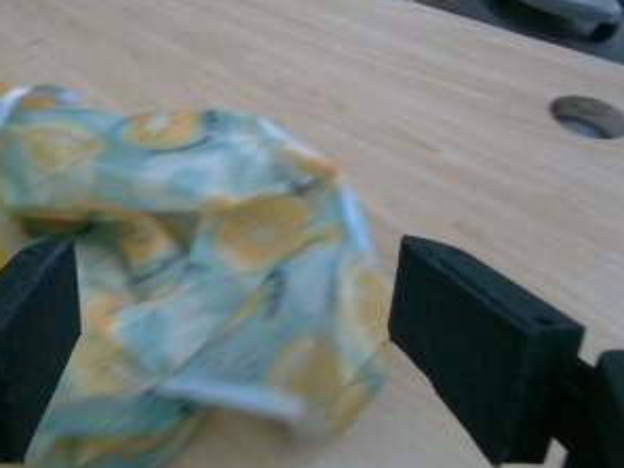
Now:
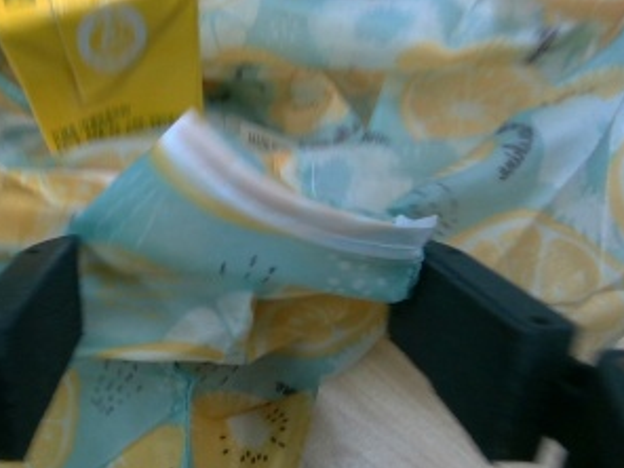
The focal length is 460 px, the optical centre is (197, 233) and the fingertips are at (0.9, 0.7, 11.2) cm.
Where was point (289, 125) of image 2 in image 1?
[131, 256]
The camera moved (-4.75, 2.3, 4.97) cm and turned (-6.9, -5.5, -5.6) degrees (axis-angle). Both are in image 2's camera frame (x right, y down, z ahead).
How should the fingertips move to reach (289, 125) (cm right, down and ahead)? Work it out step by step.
Same point in image 1: (131, 256)
Lens distortion: small
Without the rotation = (131, 256) rotated by (6.9, 5.5, 5.6) degrees = (176, 196)
Disparity in x = 176 - 289 = -113 px
Pixels from centre = 176 - 197 = -21 px
Depth = (focal length * move right - pixels from centre * move ahead) / disparity = (460 * (-4.75) - (-21) * 4.97) / (-113) = (-2185 - (-104.37)) / (-113) = -2080.63 / (-113) = 18.4 cm
Right of the camera = (x - centre x) * depth / focal length = (289 - 197) * 18.4 / 460 = 3.7 cm
Down from the camera = (y - centre y) * depth / focal length = (125 - 233) * 18.4 / 460 = -4.3 cm
Offset = (right, down, depth) - fingertips = (3.7, -4.3, 18.4) - (0.9, 0.7, 11.2) = (2.8, -5.0, 7.2) cm
Between the fingers? no
